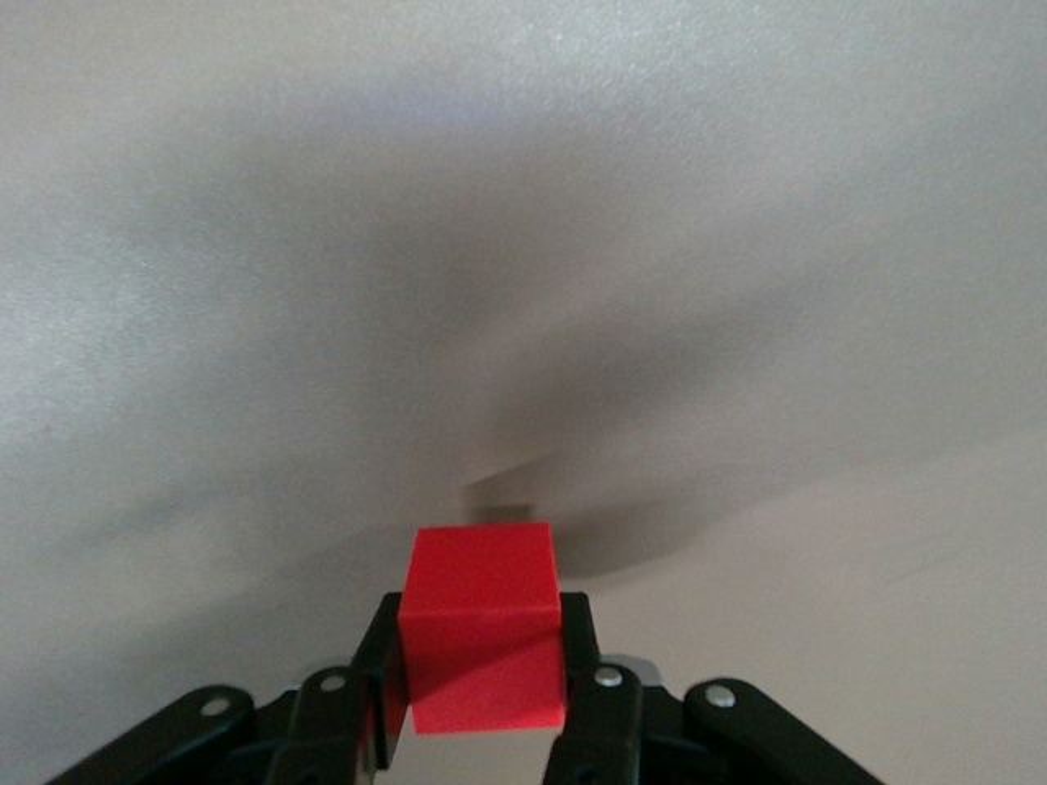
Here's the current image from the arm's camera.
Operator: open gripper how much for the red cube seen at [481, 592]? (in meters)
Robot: Probably around 0.034 meters.
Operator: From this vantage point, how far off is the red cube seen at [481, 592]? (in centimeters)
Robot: Close to 14.0 centimeters.
